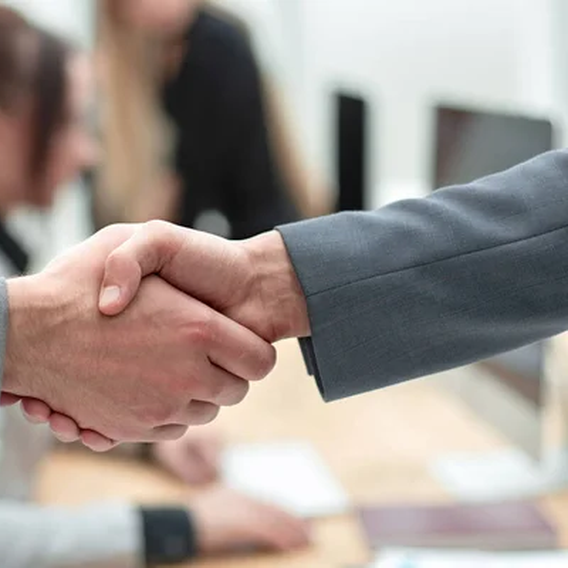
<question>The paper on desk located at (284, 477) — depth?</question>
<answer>I'd say 2.44 meters.</answer>
